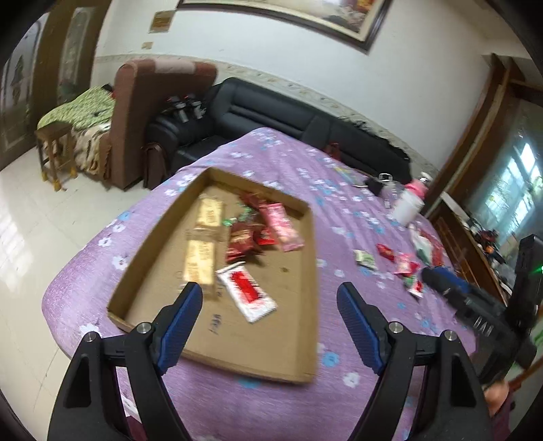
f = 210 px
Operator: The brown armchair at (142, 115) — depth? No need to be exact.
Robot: Around 39 in.
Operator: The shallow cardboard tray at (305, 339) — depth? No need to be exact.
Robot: Around 9 in.
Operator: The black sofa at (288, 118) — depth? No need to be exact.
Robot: Around 58 in.
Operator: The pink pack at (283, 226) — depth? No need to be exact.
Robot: Around 14 in.
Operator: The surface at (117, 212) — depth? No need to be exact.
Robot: Around 44 in.
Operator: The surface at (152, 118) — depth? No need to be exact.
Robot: Around 43 in.
